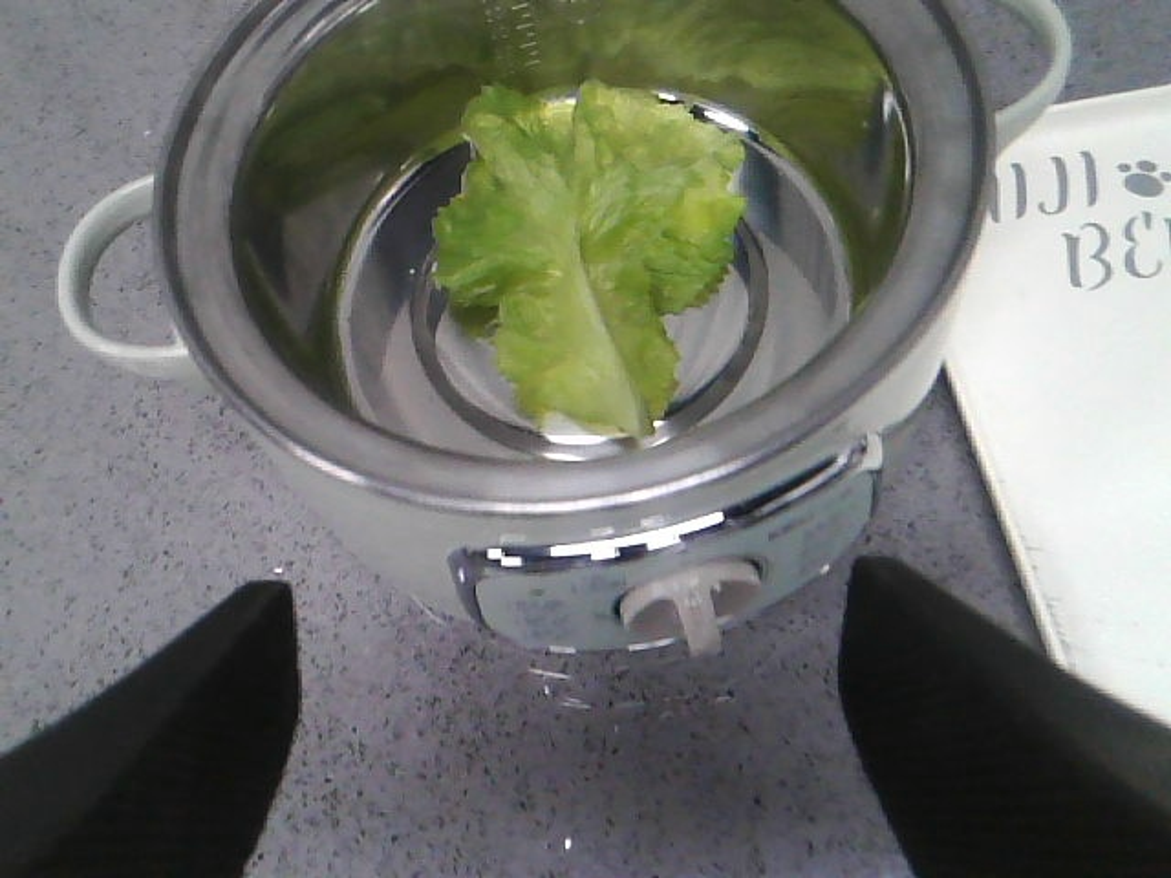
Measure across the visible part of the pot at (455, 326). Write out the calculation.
Real span ≈ 24.0 cm
Edge pixels: (68, 326), (946, 326)
Apparent span = 946 − 68 = 878 px
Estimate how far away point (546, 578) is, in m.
0.238
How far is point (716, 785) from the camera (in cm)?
30.0
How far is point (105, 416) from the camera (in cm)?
40.5
